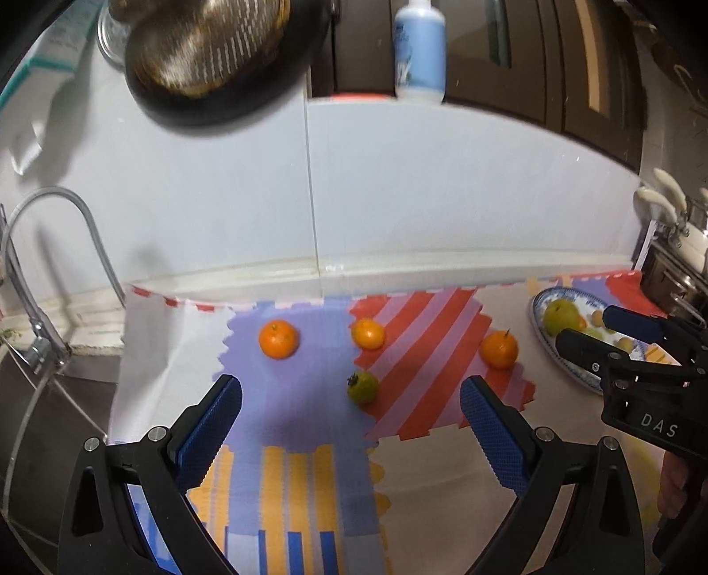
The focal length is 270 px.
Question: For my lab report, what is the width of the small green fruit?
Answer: 2.9 cm

